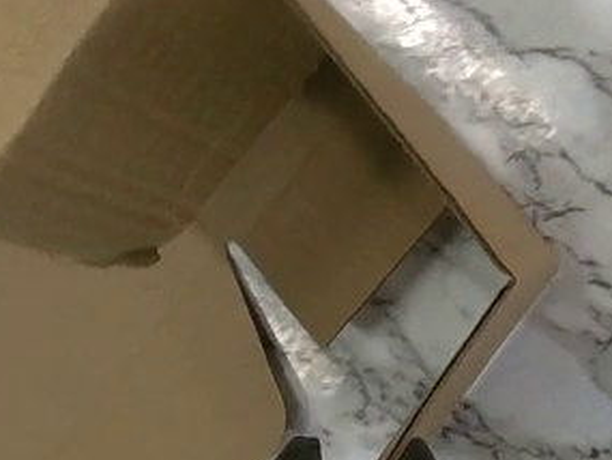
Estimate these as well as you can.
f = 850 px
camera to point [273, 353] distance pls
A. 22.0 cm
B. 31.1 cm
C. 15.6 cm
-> A
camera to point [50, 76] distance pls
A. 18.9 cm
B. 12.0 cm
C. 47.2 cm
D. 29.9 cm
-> B
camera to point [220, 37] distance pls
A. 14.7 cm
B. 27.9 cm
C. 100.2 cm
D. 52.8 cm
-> A
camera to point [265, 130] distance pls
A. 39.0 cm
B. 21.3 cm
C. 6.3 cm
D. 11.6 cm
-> B
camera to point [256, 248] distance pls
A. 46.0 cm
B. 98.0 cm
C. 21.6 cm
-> C
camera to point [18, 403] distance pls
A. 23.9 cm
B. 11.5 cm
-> A
